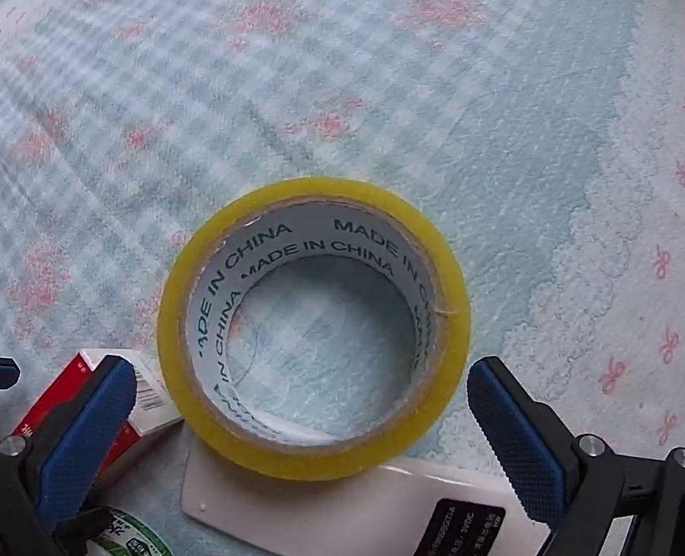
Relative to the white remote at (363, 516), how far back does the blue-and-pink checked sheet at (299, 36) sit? 5.4 cm.
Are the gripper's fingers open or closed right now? Open
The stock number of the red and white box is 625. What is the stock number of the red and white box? 625
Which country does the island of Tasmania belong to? Tasmania belongs to Australia.
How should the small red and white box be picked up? Grip it lightly by its opposite sides so that it doesn't get crushed.
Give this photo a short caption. Yellow tape roll on a patterned cloth
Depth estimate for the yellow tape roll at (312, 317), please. 15.4 cm.
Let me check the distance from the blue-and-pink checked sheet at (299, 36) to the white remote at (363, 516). 22.4 cm.
